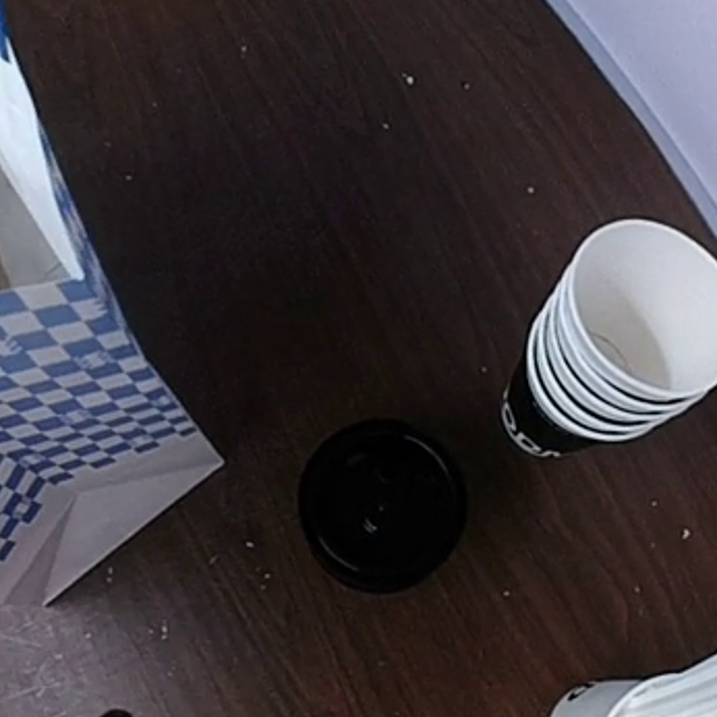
How far away from the viewer does the lid at x=382, y=500 sit? I need it in centimetres. Round it. Just the number.
38
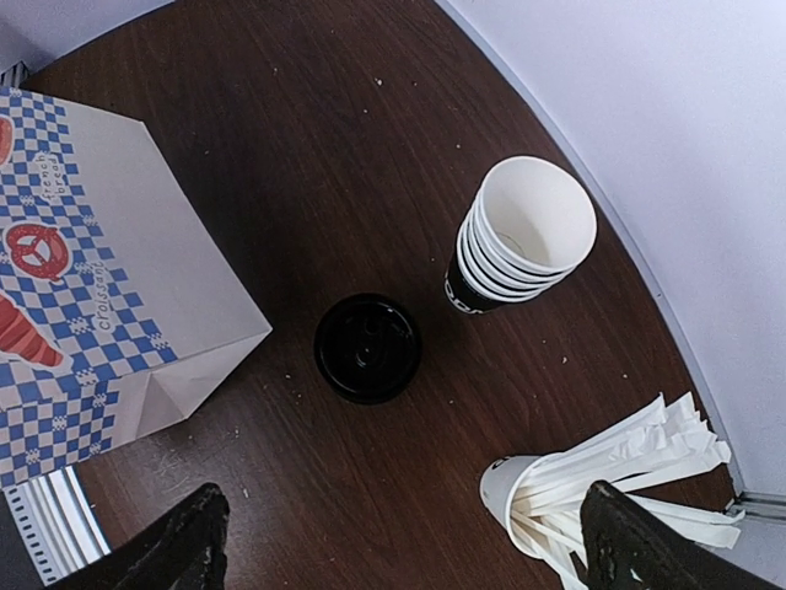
How far away from the viewer does the lid at x=366, y=343 sit? I need it in centimetres. Round it. Just the number.
35
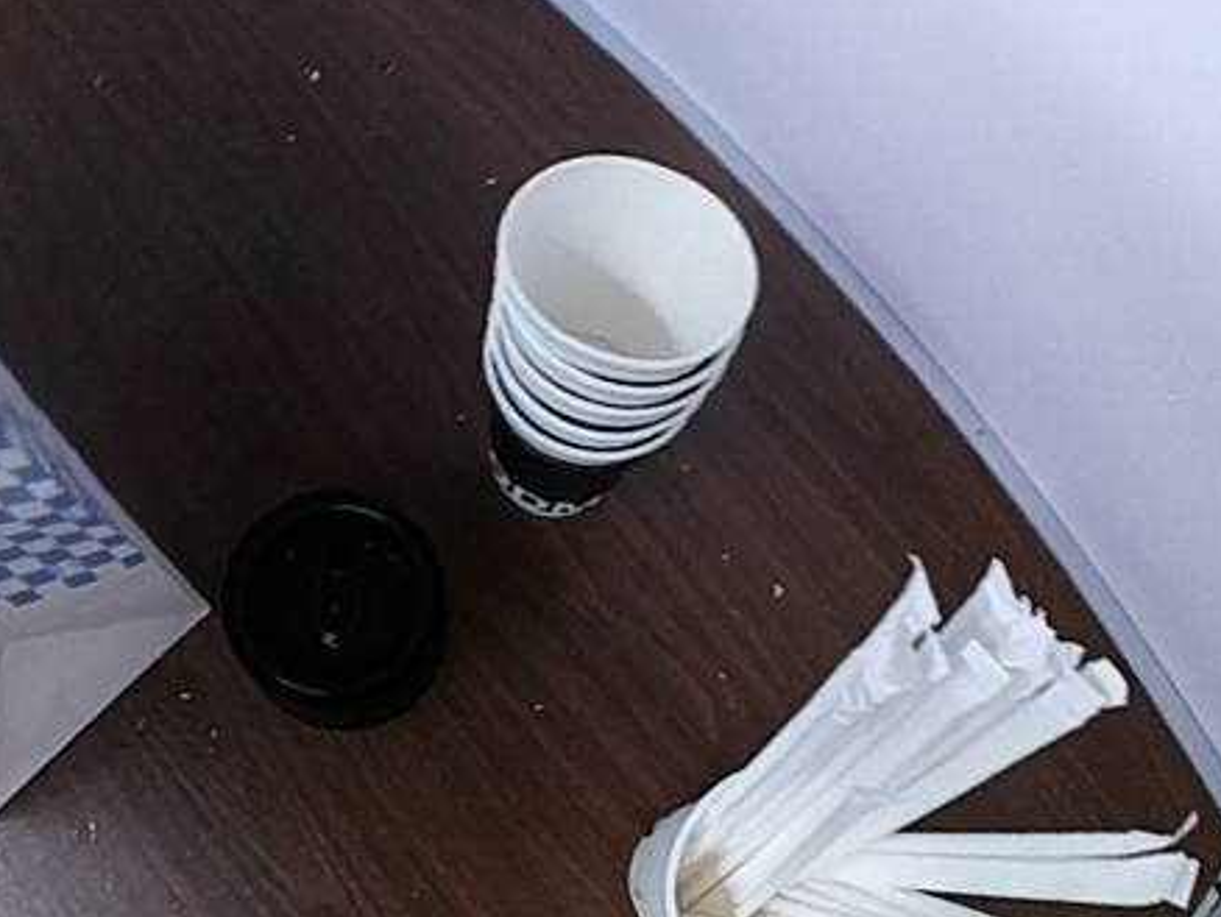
How far away from the viewer does the lid at x=338, y=589 sit? I need it in centimetres. Round it. Just the number.
38
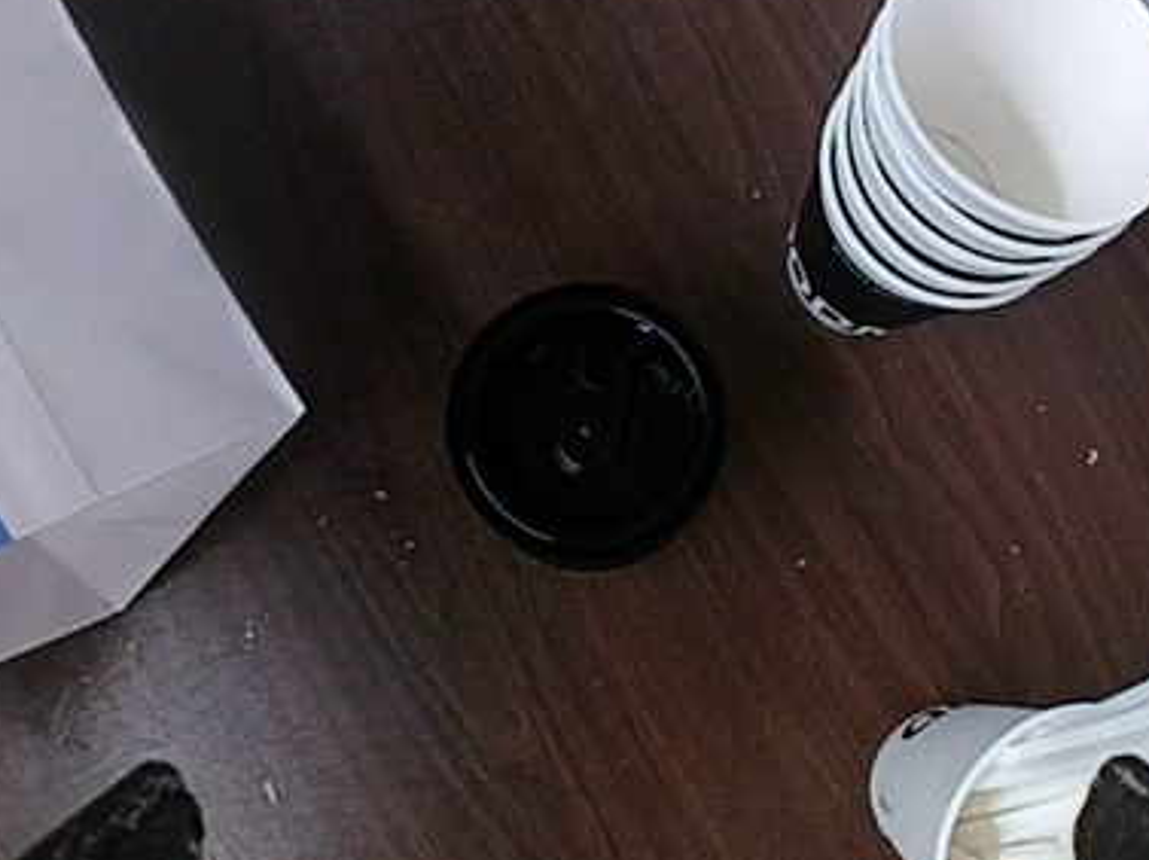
How far away from the viewer does the lid at x=586, y=404 sit? I need it in centimetres. Round it. Just the number.
34
